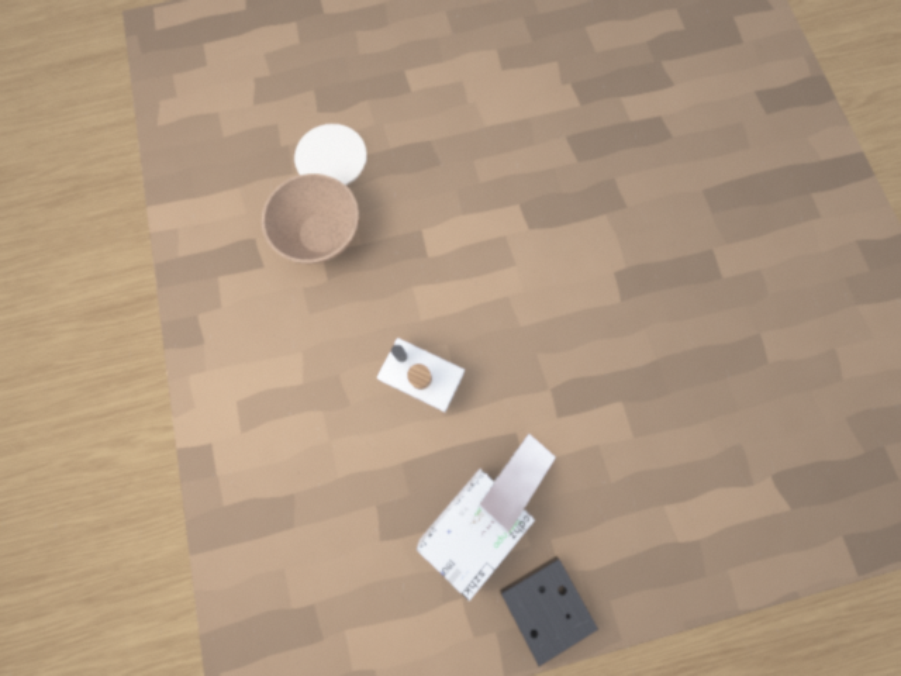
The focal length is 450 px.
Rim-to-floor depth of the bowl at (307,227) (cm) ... 4.6 cm
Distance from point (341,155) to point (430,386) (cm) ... 35.6 cm
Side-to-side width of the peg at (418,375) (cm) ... 2.7 cm
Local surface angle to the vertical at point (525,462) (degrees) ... 57 degrees
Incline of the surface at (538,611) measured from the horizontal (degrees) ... 0 degrees
